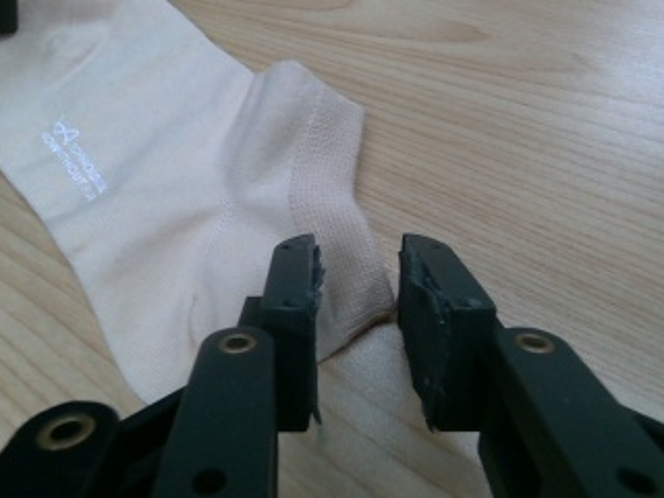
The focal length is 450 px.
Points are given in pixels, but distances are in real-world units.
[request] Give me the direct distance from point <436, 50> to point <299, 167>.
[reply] Best guess: 2.9 in.
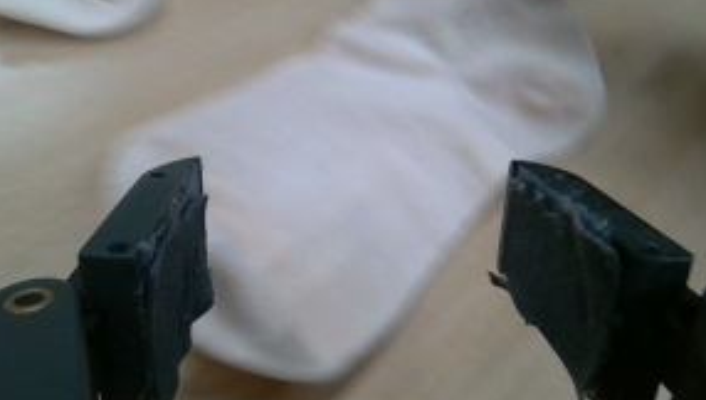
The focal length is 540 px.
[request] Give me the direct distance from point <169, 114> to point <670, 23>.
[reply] Best guess: 9.9 in.
